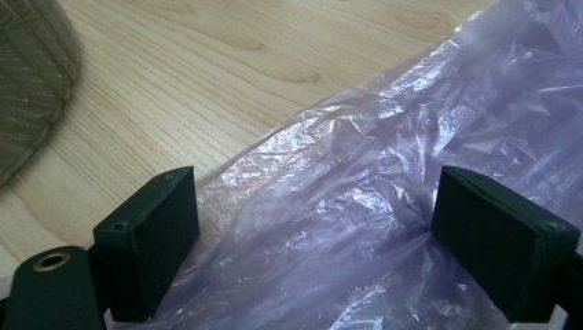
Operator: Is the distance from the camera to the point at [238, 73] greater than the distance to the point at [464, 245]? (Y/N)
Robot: Y
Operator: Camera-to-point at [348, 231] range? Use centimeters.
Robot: I'd say 9.9 cm.
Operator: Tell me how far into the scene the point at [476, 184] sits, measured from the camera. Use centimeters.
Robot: Its depth is about 7.4 cm.
